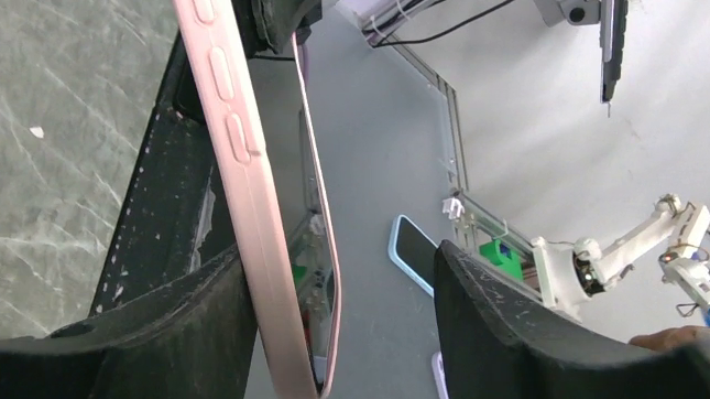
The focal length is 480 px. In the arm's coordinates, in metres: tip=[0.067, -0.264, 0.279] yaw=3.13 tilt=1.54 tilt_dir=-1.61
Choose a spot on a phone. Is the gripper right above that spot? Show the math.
Phone: at (287, 265)
Going straight down, the gripper lands at: (51, 390)
Gap right in the image ≈ -0.027 m (measured in the arm's xy plane; from this camera angle, the point appears right of the landing spot)
Gap up in the image ≈ -0.019 m (measured in the arm's xy plane; from this camera angle, the point appears above the landing spot)
Image right, in the arm's axes = (cos(yaw), sin(yaw)) = (cos(3.13), sin(3.13)) = (-1.000, 0.012)
Image up, in the arm's axes = (-sin(yaw), cos(yaw)) = (-0.012, -1.000)
Move = gap right * image right + gap up * image up = -0.027 * (-1.000, 0.012) + (-0.019) * (-0.012, -1.000) = (0.027, 0.019) m
New position = tip + move = (0.067, -0.264) + (0.027, 0.019) = (0.094, -0.245) m
Distance to move = sqrt(0.027^2 + 0.019^2) = 0.033 m
Lined up (within 0.02 m)? 0.033 >= 0.02, so no
